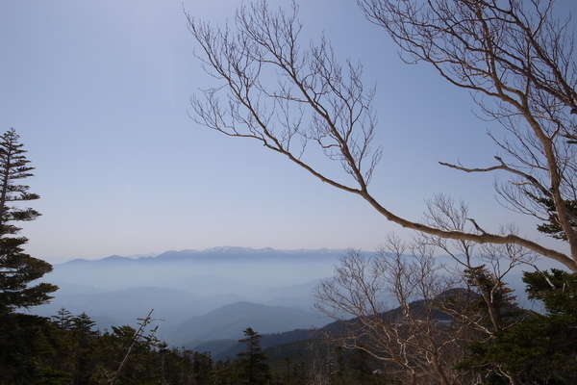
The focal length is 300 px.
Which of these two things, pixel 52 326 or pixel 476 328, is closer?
pixel 476 328

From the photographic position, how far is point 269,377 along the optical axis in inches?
746

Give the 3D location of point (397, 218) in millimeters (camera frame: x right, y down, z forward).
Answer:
(1041, 252, 2873)

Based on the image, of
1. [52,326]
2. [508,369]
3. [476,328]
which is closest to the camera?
[508,369]

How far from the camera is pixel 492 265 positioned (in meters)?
7.82

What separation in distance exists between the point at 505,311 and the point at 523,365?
8236 millimetres

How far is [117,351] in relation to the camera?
33.1 ft

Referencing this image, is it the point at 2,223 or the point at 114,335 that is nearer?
the point at 2,223

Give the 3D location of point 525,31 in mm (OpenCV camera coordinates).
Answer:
(2148, -1460, 2730)

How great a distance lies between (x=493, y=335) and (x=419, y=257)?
249 cm

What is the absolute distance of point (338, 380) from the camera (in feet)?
87.7

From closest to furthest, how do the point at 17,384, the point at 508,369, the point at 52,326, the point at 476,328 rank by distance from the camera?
the point at 508,369 < the point at 476,328 < the point at 17,384 < the point at 52,326

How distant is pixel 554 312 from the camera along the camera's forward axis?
5062 millimetres

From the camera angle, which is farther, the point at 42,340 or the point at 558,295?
the point at 42,340

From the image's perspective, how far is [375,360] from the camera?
36156 millimetres

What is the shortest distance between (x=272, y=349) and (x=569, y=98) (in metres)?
84.1

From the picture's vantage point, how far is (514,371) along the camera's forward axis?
4867 millimetres

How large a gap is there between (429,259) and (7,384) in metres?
12.4

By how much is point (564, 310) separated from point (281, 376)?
30109 millimetres

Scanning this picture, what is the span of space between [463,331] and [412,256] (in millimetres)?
2364

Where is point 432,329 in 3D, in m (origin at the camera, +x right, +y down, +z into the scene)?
(3.41, 3.25, 7.15)

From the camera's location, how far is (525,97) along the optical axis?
2748mm

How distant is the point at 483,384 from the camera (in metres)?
6.38
